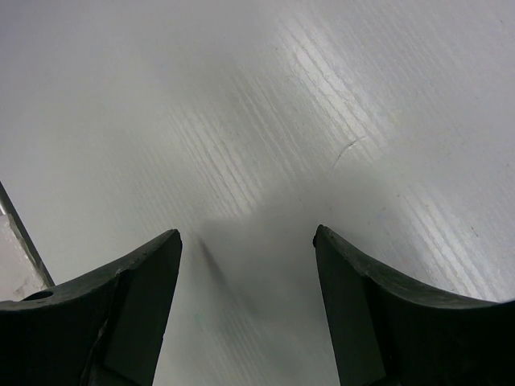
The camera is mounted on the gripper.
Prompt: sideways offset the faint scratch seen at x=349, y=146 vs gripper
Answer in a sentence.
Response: The sideways correction needed to align the end effector with the faint scratch seen at x=349, y=146 is 0.05 m right.

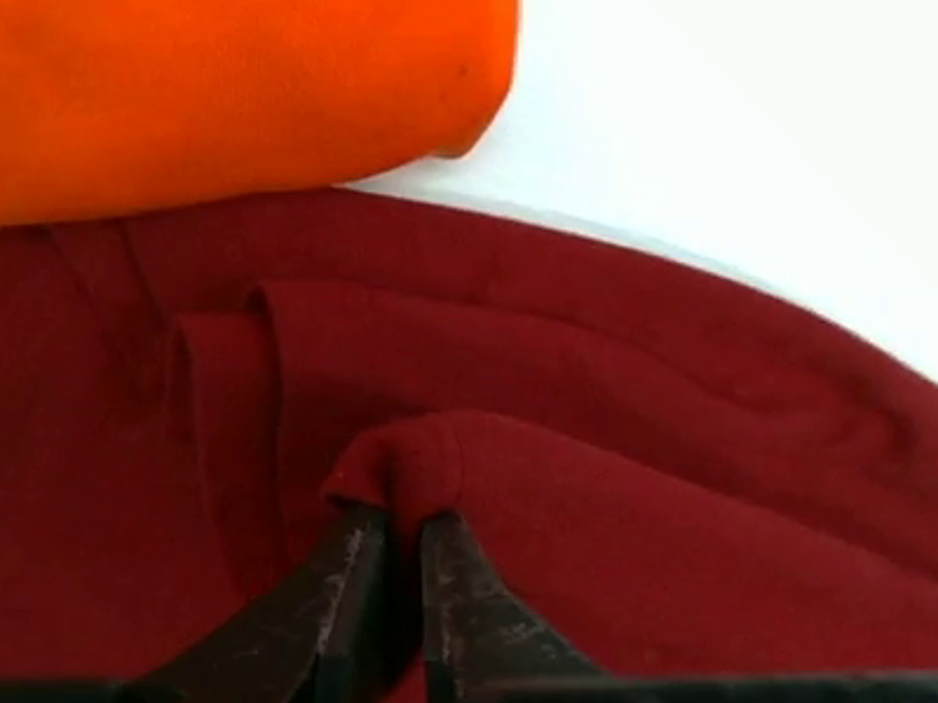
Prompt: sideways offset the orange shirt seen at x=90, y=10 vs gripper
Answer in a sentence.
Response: The sideways correction needed to align the end effector with the orange shirt seen at x=90, y=10 is 0.05 m left.

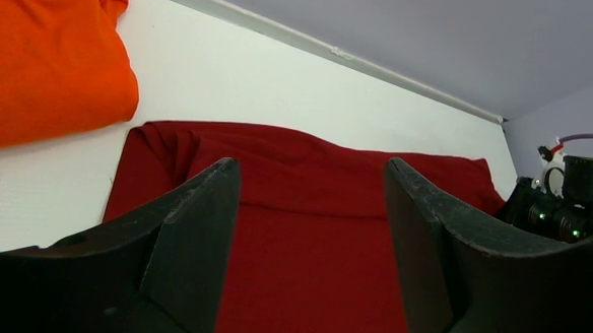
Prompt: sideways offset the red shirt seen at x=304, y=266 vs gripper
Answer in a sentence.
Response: The sideways correction needed to align the end effector with the red shirt seen at x=304, y=266 is 0.02 m left.

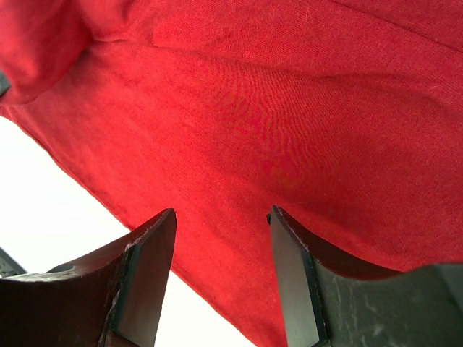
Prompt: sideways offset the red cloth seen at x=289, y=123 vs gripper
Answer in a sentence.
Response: The sideways correction needed to align the end effector with the red cloth seen at x=289, y=123 is 0.03 m right.

